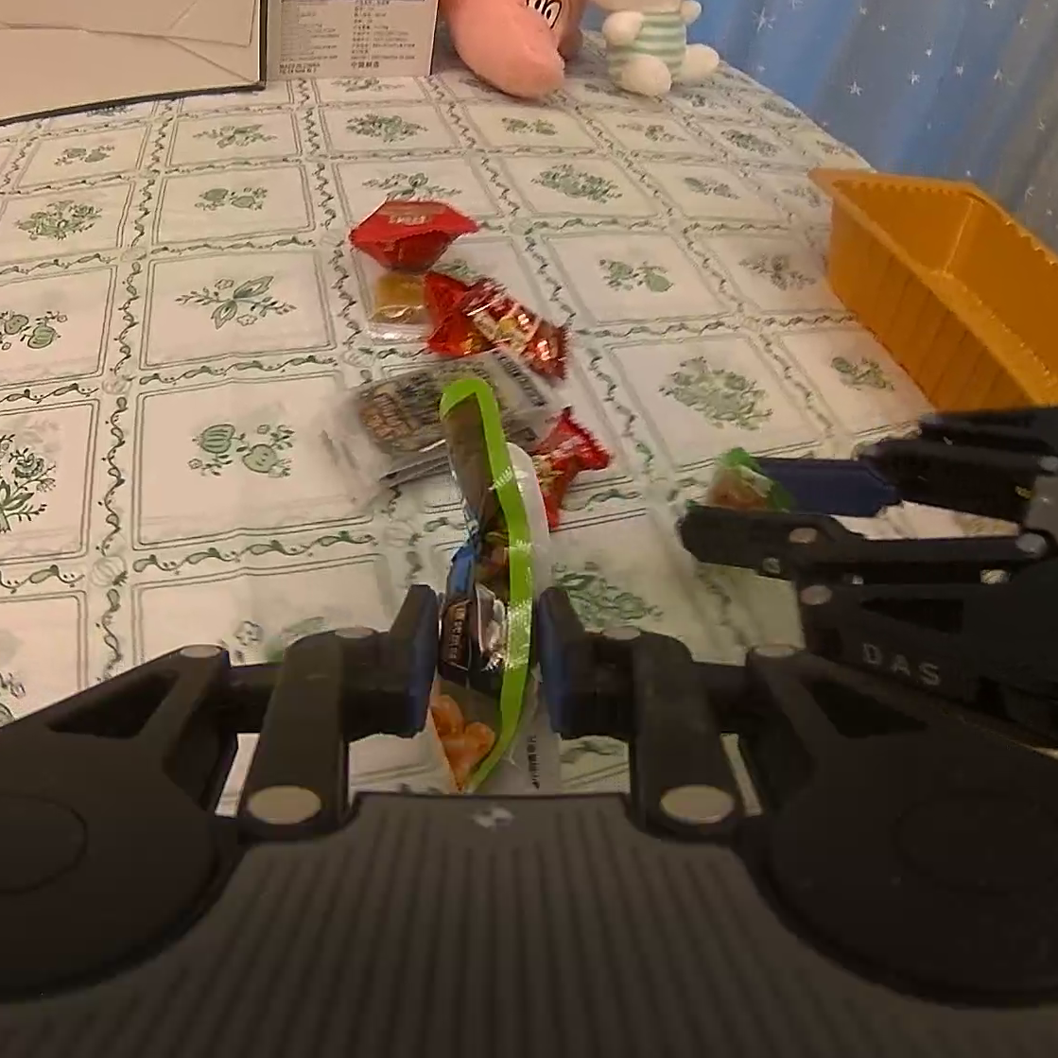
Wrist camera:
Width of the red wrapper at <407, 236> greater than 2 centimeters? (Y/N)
Y
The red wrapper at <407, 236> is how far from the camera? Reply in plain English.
Maybe 29.9 centimeters.
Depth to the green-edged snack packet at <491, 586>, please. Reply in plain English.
Roughly 14.4 centimeters.
